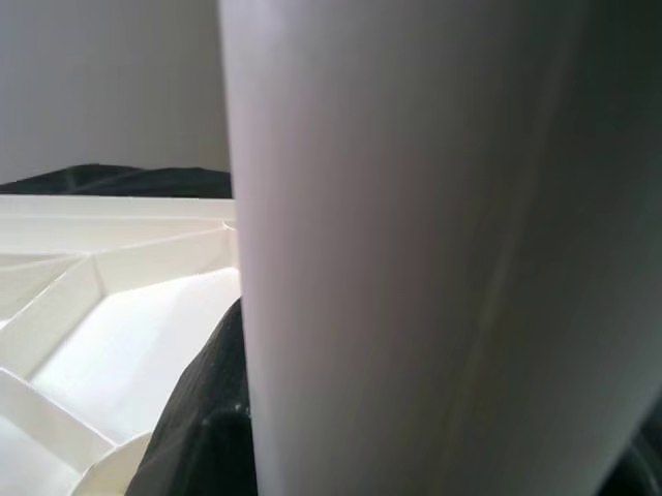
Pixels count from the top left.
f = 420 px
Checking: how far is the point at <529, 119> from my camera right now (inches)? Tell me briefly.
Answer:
The camera is 1.7 inches from the point at <529, 119>.
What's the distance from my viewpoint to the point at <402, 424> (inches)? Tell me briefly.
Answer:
It's roughly 2.4 inches from the lens.
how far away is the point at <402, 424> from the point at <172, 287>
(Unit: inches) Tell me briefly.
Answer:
Around 11.4 inches.
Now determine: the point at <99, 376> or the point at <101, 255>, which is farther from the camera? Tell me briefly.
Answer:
I'd go with the point at <101, 255>.
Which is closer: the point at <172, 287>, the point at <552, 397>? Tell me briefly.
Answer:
That's the point at <552, 397>.
